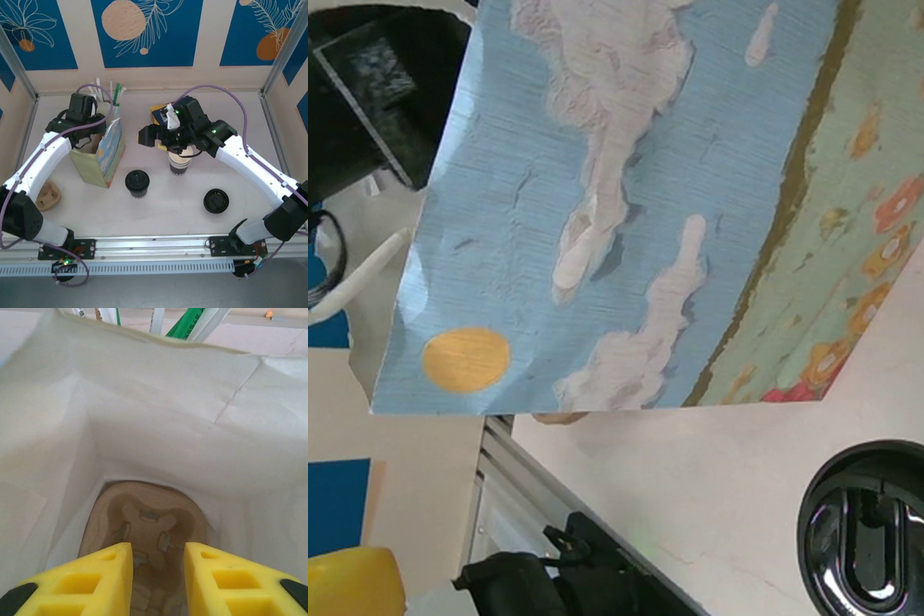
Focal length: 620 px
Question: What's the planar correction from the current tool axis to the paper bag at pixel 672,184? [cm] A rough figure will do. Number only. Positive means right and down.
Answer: -1, -3

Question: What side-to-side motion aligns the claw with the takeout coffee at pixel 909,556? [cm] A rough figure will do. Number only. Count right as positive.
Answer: 7

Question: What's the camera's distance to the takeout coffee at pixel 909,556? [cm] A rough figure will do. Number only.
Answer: 22

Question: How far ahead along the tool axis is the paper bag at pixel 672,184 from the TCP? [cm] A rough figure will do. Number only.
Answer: 16

